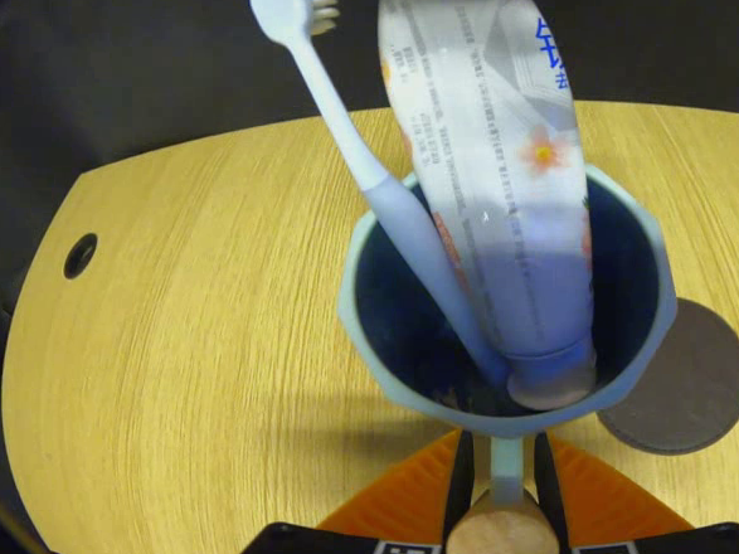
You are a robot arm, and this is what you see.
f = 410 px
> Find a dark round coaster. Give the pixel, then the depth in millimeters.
(x=689, y=398), 163 millimeters
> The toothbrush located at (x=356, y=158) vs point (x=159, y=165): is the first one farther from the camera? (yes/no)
No.
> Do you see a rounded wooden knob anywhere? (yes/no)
Yes.
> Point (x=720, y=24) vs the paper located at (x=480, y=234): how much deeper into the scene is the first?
No paper visible.
